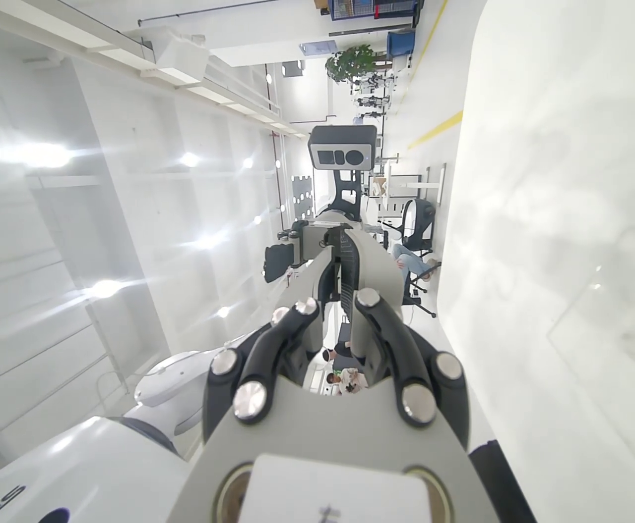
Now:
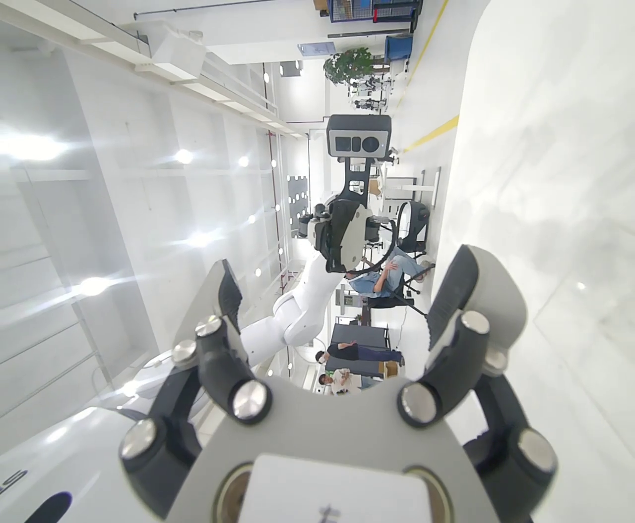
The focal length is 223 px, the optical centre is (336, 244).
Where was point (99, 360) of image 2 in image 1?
[112, 360]
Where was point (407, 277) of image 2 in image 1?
[413, 276]
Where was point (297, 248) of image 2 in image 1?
hidden
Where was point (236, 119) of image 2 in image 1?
[240, 121]
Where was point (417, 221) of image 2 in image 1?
[423, 218]
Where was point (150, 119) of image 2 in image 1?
[156, 124]
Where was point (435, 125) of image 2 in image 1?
[440, 121]
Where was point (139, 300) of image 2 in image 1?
[149, 302]
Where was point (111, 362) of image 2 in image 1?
[124, 362]
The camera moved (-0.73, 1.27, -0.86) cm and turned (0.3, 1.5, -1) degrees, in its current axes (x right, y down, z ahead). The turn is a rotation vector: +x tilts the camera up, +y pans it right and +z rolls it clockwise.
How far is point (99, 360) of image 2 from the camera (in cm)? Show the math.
In image 1: (112, 360)
Lens distortion: small
With the camera's turn undone = (112, 360) rotated by (-0.3, -1.5, 1) degrees = (97, 361)
Disparity in x = 97 - 99 = -2 px, too small to triangulate
Depth by eye: about 346.8 cm
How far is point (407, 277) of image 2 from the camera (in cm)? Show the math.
In image 1: (413, 276)
Lens distortion: small
With the camera's turn undone = (413, 276) rotated by (-0.3, -1.5, 1) degrees = (406, 278)
Disparity in x = 406 - 407 = -1 px, too small to triangulate
Depth by eye: about 301.7 cm
